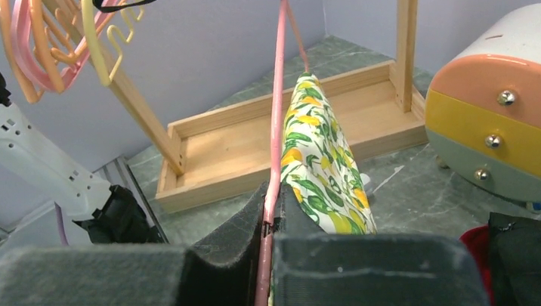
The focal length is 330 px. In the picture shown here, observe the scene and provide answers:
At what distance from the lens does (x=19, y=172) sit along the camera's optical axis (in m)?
0.457

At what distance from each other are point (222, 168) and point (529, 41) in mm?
578

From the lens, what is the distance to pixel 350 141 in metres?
0.625

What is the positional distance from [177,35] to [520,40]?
683mm

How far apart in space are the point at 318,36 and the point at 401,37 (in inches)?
19.04

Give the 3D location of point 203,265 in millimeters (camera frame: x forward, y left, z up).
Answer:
(43, 9, -14)

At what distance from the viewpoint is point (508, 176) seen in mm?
461

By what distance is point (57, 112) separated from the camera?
74.0 cm

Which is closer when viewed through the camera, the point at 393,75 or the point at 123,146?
the point at 393,75

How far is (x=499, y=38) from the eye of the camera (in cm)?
41.1

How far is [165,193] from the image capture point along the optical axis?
0.662m

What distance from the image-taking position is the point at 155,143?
67.4 centimetres

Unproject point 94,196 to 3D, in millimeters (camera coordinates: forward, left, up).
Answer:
(521, 272, -68)

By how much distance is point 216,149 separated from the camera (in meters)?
0.783

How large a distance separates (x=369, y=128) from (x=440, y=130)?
196 millimetres

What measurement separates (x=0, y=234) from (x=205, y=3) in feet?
2.304

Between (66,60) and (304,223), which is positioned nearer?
(304,223)

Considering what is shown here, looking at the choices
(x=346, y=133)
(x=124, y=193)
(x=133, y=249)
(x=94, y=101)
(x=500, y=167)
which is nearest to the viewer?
(x=133, y=249)

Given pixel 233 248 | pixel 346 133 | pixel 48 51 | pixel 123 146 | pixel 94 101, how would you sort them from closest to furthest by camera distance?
pixel 233 248
pixel 48 51
pixel 346 133
pixel 94 101
pixel 123 146

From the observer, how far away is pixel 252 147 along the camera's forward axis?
0.752 meters

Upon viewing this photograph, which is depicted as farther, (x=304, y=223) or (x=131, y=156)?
(x=131, y=156)

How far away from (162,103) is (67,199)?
0.405 meters

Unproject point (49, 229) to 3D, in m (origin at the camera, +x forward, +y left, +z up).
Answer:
(0.749, 0.486, -0.168)
